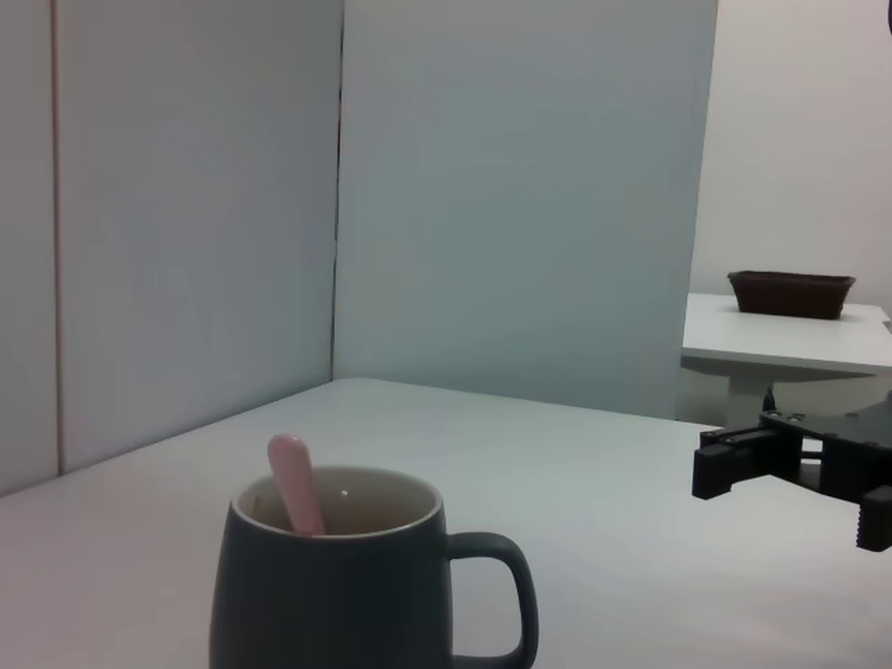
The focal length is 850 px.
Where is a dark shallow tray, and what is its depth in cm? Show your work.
Location: (792, 293)
Edge pixels: (734, 291), (845, 298)
Size in the image = sqrt((845 - 734)**2 + (298 - 291)**2) = 111 px
Physical size ~ 24.4 cm
Depth = focal length * physical size / size in the image = 850 * 24.4 / 111 = 186.8 cm
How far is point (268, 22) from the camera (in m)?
0.755
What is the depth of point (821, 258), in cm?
243.6
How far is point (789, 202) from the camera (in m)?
2.432
